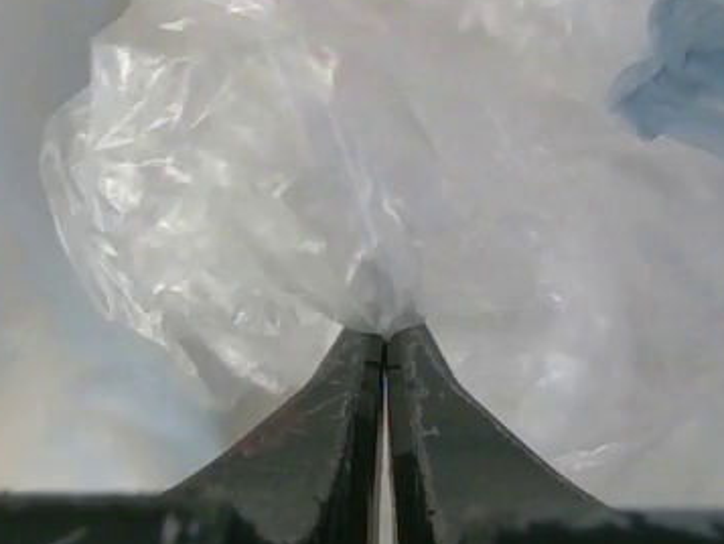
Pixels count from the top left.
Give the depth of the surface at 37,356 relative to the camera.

Around 0.287m

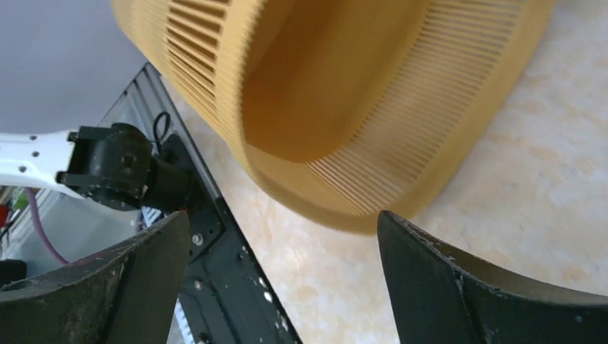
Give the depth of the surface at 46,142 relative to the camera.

Around 0.356m

